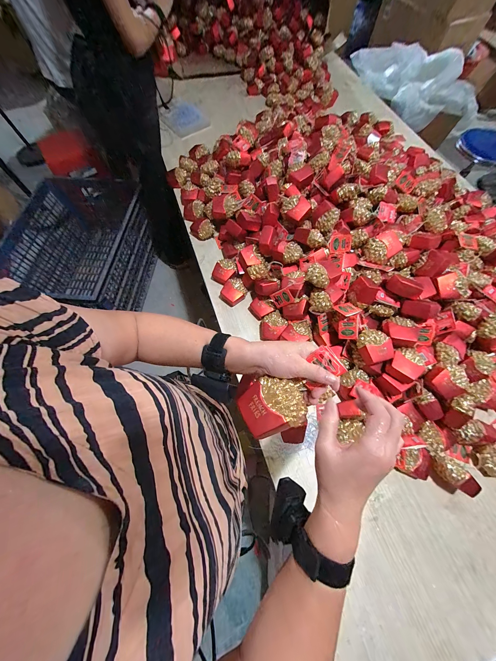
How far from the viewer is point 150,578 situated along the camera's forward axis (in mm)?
155

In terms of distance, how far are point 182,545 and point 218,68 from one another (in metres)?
1.748

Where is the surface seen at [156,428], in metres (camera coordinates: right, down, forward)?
(-0.090, 0.096, 0.216)

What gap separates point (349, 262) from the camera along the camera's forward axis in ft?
1.998

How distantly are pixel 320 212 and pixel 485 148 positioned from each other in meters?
1.472

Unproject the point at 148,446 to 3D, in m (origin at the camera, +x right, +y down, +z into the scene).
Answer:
(-0.091, 0.107, 0.202)

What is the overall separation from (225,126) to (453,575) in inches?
67.36

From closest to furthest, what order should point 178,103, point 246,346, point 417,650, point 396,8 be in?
point 246,346
point 417,650
point 178,103
point 396,8

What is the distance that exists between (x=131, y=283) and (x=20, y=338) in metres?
1.491

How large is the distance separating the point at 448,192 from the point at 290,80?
0.939 m

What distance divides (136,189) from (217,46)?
1.055 m

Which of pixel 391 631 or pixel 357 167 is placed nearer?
pixel 391 631

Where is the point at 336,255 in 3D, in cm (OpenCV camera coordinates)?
(24.4, -20.8, 60.9)

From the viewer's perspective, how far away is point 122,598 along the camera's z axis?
137 millimetres

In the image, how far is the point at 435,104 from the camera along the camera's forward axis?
139.7 centimetres

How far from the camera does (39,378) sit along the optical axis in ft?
0.525

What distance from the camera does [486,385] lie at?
565mm

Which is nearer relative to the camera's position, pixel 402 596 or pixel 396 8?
pixel 402 596

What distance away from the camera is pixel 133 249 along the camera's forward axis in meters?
1.364

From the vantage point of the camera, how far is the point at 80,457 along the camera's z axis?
154 millimetres

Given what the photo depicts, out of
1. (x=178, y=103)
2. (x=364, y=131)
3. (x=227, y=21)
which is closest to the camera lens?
(x=364, y=131)

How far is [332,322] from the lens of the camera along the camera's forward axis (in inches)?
24.05

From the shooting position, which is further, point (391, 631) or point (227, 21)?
point (227, 21)
